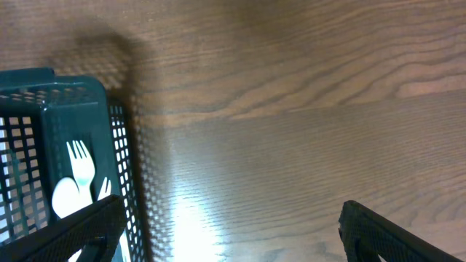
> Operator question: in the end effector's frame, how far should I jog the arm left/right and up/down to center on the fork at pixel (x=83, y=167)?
17.9 cm to the left, then 8.8 cm down.
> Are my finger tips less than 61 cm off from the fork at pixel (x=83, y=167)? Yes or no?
Yes.
